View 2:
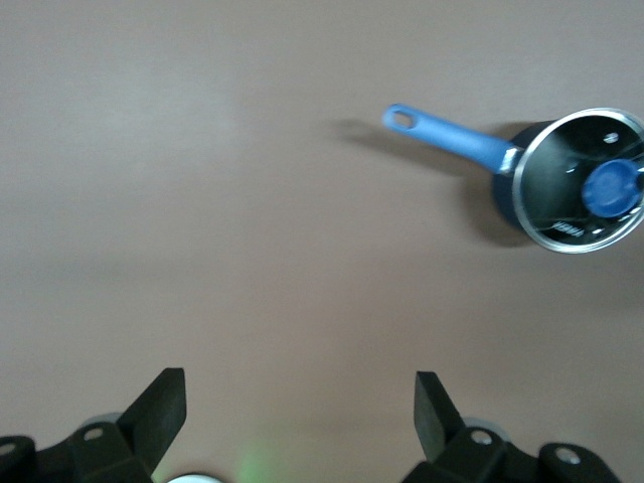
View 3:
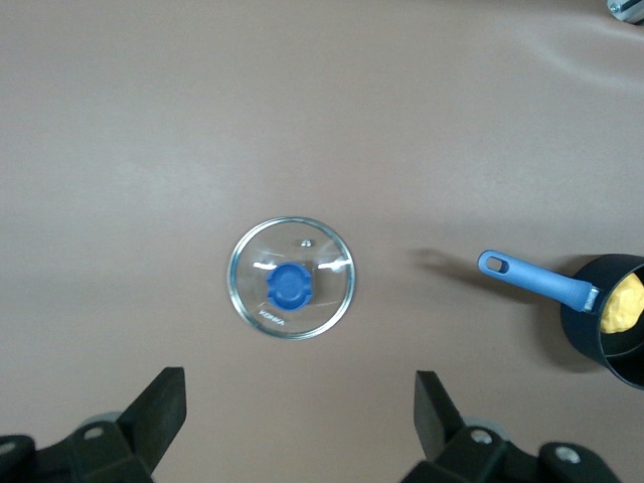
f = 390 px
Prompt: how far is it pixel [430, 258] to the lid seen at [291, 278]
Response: 0.199 meters

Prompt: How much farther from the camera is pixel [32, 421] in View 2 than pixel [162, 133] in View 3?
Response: 0.132 meters

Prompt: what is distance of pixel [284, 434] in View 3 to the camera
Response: 0.566 meters

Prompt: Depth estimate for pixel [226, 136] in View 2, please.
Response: 0.534 meters

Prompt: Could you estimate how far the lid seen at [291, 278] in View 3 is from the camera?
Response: 0.487 meters

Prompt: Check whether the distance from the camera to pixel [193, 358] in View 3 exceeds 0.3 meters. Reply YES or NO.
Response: YES

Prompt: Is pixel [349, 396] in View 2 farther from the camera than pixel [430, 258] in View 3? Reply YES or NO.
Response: YES

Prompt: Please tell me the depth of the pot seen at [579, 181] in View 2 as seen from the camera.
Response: 0.466 meters

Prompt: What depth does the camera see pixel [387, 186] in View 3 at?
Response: 0.533 meters

